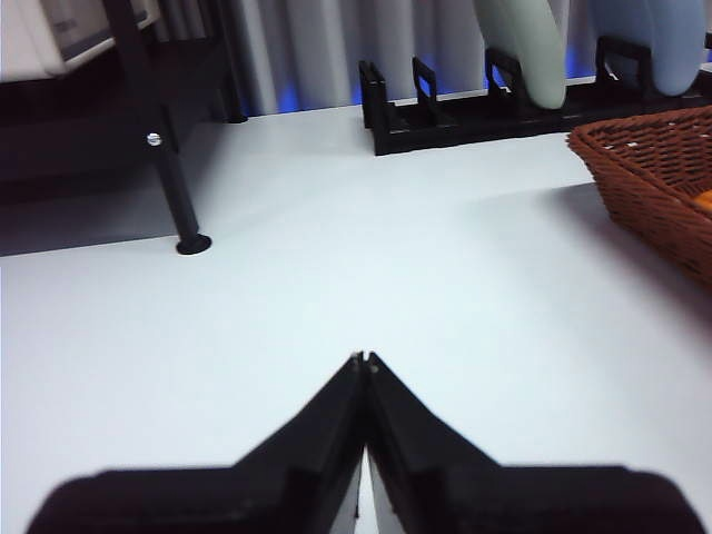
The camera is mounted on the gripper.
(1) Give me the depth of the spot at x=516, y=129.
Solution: 56.9 cm
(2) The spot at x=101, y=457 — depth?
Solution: 24.4 cm
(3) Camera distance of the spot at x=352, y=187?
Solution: 49.5 cm
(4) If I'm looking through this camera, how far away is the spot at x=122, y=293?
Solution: 36.4 cm
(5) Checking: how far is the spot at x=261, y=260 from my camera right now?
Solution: 38.9 cm
